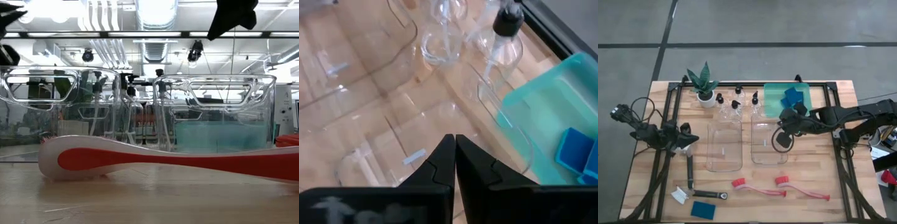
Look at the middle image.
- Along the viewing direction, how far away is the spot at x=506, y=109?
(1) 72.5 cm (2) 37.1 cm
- (2)
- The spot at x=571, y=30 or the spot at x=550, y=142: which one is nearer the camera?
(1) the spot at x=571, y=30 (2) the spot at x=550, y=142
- (2)
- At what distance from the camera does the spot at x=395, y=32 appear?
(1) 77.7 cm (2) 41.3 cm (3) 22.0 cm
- (2)
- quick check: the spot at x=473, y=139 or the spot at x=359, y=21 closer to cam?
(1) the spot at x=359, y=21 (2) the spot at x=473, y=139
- (2)
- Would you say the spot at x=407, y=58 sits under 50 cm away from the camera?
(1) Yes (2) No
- (1)
